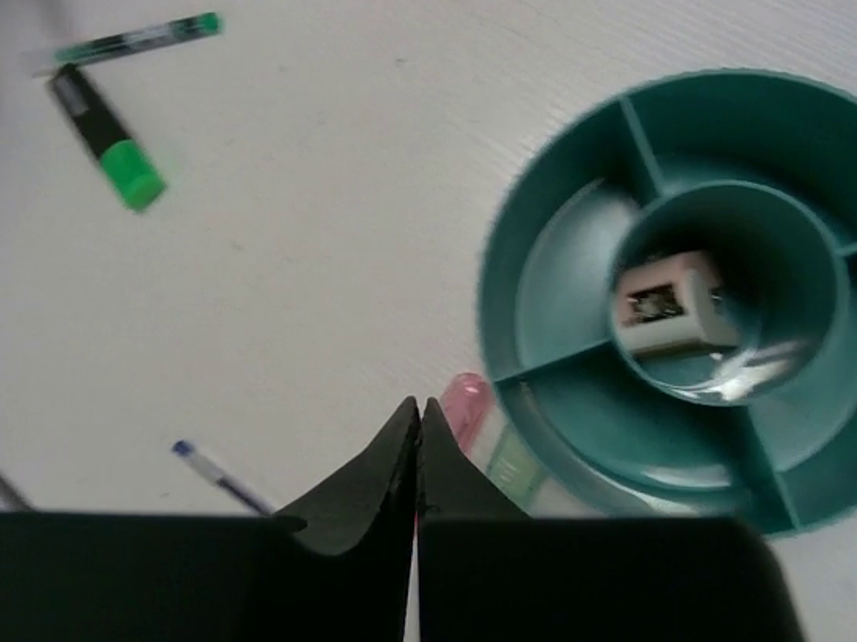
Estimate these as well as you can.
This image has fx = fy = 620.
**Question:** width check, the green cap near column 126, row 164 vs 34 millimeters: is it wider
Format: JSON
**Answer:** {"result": false}

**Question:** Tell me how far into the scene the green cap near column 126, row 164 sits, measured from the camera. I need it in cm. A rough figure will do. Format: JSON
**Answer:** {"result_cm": 35}

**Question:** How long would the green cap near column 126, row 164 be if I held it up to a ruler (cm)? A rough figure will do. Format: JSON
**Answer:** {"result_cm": 4}

